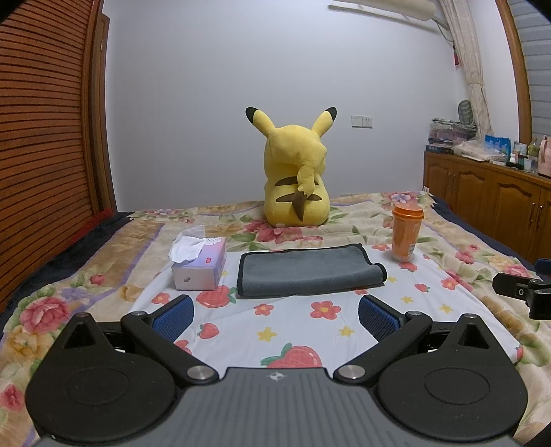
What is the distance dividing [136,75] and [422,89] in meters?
2.26

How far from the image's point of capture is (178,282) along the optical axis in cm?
48.9

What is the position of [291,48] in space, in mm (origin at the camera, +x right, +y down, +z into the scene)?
(96, -1368, 1477)

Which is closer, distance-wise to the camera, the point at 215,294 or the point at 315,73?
the point at 215,294

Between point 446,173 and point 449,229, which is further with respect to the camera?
point 446,173

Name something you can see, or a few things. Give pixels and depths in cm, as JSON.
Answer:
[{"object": "grey towel", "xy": [305, 272], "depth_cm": 53.2}, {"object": "yellow Pikachu plush", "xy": [296, 175], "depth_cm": 83.8}, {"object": "tissue box", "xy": [200, 263], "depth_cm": 48.4}, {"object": "white flower-and-strawberry sheet", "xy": [303, 327], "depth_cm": 39.2}, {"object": "orange lidded cup", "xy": [406, 232], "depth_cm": 55.3}]

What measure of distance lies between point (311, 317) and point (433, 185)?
1894 mm

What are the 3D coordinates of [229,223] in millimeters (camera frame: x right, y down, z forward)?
(-187, -56, 963)

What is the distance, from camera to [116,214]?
0.91 meters

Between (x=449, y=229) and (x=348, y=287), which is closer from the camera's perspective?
(x=348, y=287)

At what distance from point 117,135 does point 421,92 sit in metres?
2.44

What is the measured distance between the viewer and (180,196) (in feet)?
5.97

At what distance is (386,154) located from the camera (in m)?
1.82

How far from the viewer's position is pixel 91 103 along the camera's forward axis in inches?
26.92

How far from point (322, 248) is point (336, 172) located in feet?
4.45

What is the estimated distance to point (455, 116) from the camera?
1.67 meters

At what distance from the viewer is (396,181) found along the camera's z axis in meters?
1.91

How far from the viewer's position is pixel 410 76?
61.58 inches
